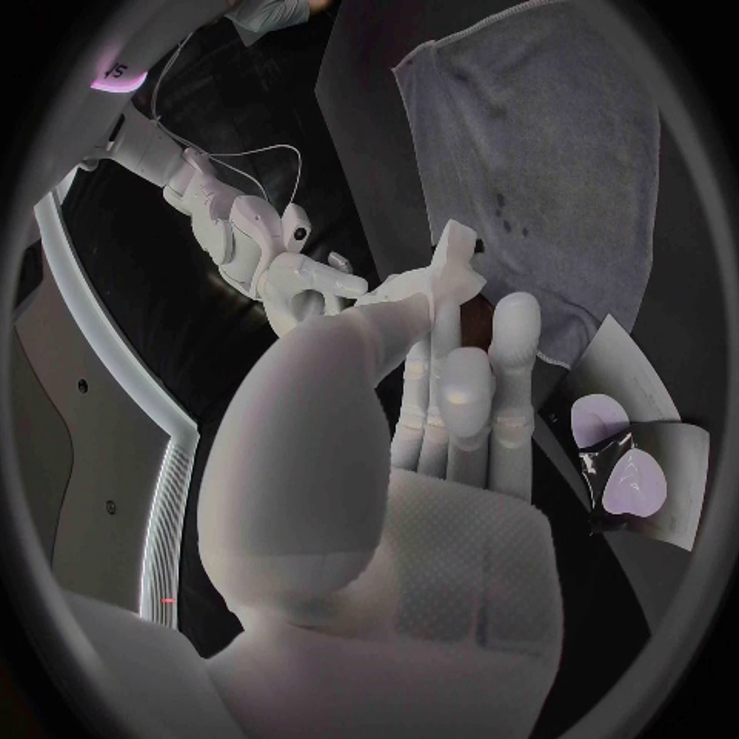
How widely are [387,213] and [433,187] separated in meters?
0.198

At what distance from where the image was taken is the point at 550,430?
8.56 inches

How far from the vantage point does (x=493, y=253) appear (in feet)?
0.712

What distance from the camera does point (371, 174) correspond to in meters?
0.399

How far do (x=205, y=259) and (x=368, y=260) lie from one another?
80.6 centimetres

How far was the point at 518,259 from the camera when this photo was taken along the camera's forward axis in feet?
0.613

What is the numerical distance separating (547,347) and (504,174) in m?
0.152

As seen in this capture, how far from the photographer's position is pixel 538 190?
0.421ft

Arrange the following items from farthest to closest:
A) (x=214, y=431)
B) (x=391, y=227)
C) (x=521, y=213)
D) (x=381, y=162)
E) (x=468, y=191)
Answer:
(x=214, y=431) → (x=391, y=227) → (x=381, y=162) → (x=468, y=191) → (x=521, y=213)

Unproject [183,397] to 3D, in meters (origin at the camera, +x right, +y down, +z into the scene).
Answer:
(-1.170, 0.136, 0.984)

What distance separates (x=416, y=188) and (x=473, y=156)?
0.149 meters

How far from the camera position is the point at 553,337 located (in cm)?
17.3

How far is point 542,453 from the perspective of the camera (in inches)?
10.04

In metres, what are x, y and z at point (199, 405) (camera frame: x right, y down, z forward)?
(-1.077, 0.175, 1.035)

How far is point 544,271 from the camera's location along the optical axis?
16.2 centimetres

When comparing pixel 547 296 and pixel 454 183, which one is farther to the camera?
pixel 454 183

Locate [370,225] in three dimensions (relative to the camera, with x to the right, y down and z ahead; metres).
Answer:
(-0.006, -0.330, 0.542)

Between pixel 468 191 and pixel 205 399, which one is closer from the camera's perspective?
pixel 468 191

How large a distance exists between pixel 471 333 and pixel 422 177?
20.2cm

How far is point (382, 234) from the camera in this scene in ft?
1.652

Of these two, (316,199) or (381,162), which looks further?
(316,199)

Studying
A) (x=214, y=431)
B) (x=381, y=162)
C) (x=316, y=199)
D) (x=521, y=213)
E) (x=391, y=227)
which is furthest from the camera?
(x=214, y=431)

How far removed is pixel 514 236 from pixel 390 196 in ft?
0.965
